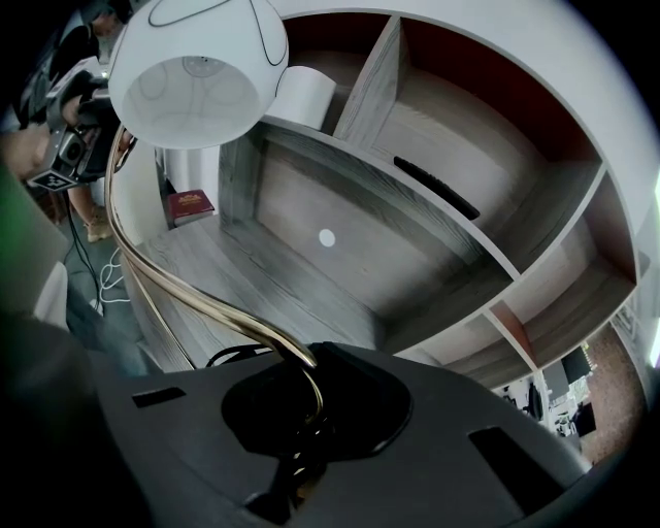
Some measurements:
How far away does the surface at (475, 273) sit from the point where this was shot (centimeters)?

22.5

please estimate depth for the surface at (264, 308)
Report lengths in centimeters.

34.1

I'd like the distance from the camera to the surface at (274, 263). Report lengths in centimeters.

43.9

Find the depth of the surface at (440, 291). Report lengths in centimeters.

30.4

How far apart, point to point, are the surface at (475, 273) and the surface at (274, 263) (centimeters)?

47.9

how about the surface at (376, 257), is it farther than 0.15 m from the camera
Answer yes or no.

yes

